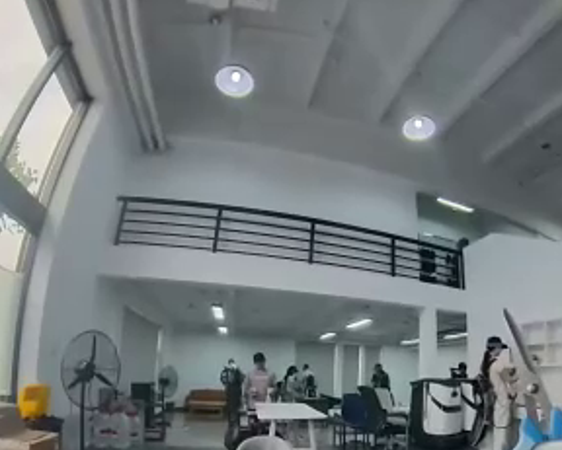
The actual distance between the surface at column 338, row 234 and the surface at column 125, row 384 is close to 183.2 inches.
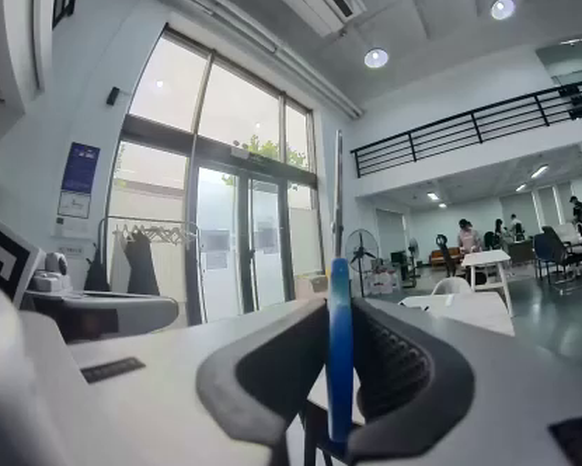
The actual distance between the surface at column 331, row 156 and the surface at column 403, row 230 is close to 160.9 inches.
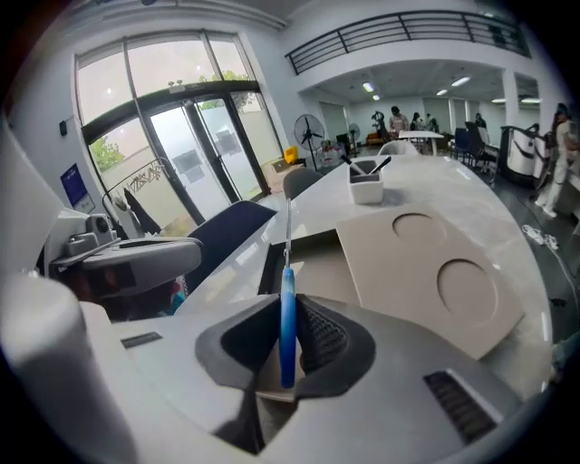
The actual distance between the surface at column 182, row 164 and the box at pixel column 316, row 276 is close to 98.7 inches.
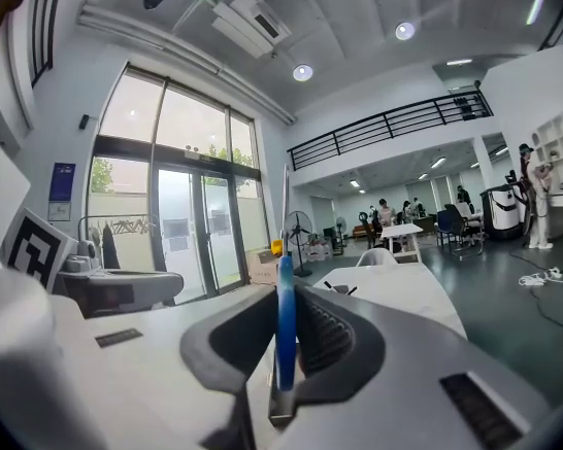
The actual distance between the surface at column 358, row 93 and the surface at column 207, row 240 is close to 203.1 inches.
